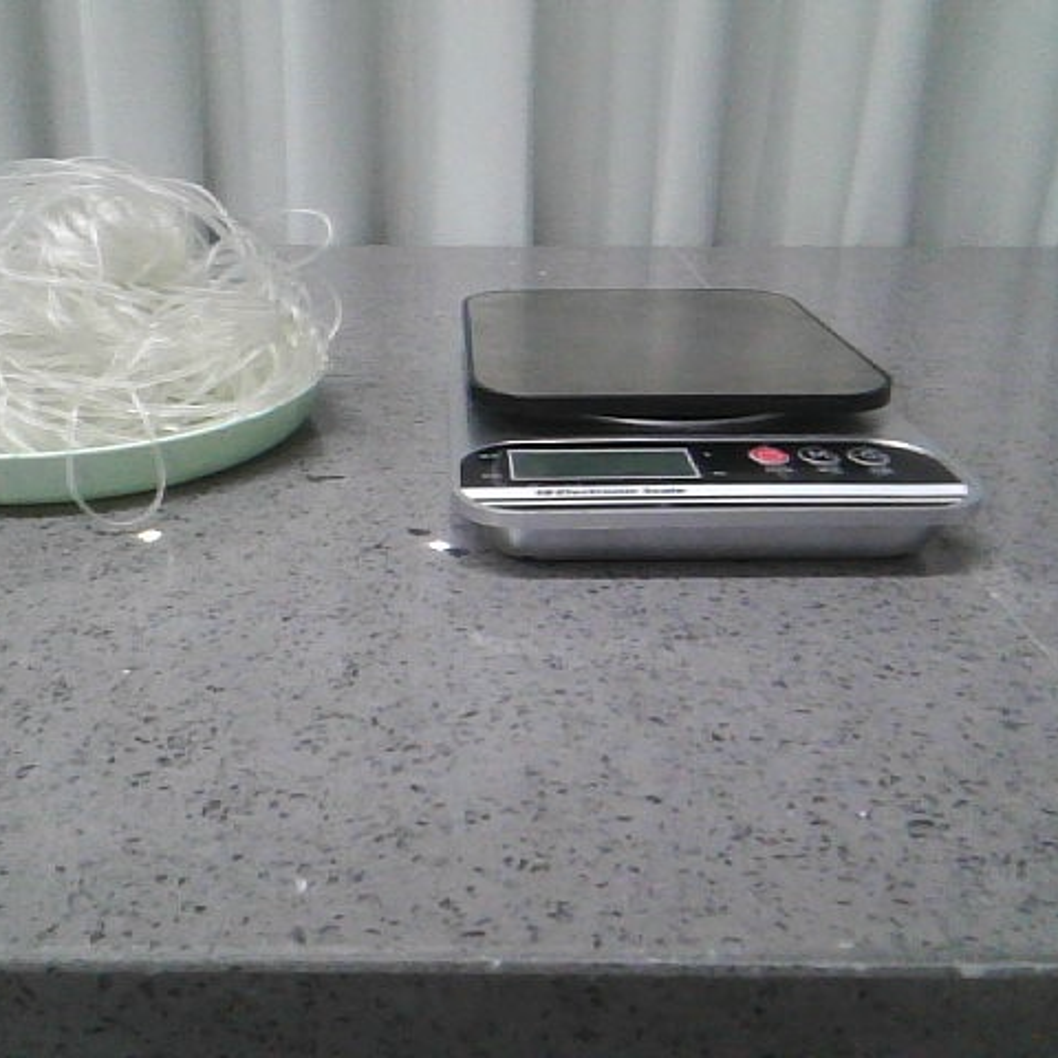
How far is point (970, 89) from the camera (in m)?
0.794
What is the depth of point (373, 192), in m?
0.807
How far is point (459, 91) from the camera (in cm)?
74.4
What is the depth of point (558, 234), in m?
0.834
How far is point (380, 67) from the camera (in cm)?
78.9
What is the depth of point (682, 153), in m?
0.739
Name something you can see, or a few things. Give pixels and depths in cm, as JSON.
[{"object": "white translucent vermicelli bundle", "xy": [100, 314], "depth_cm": 35.3}, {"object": "silver black kitchen scale", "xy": [627, 424], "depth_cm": 34.7}, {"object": "pale green round plate", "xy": [25, 435], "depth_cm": 34.4}, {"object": "white pleated curtain", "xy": [413, 124], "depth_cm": 80.6}]
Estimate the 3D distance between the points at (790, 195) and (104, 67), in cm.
49.5
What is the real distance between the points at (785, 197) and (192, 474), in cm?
61.3
